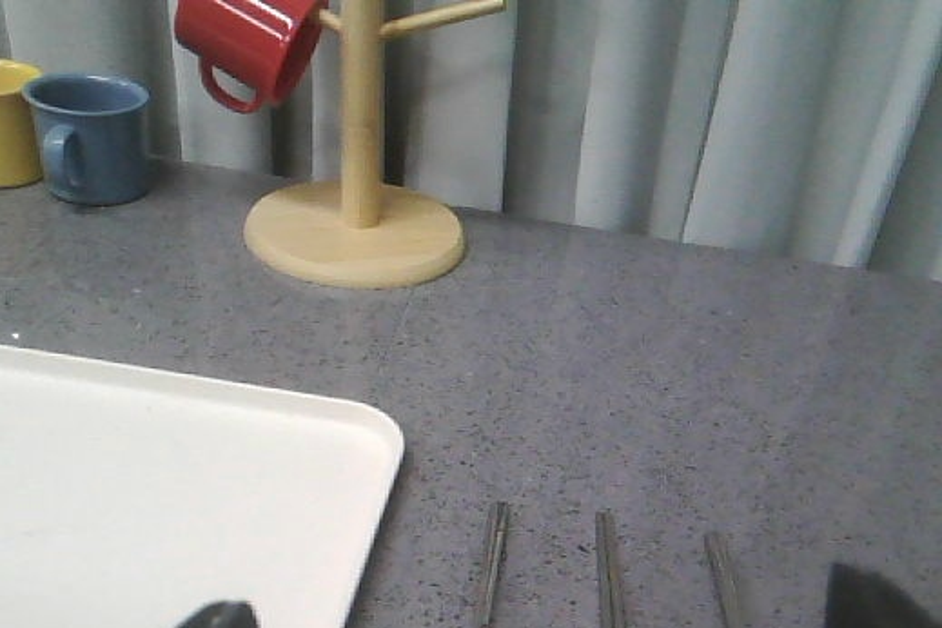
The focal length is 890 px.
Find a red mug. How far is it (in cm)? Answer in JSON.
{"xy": [260, 40], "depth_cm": 51.9}
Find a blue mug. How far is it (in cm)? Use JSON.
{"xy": [88, 117], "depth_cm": 57.2}
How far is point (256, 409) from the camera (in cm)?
45.0
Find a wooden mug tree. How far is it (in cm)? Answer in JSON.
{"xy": [358, 231], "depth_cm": 60.6}
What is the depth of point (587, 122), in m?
0.656
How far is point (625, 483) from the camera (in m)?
0.447
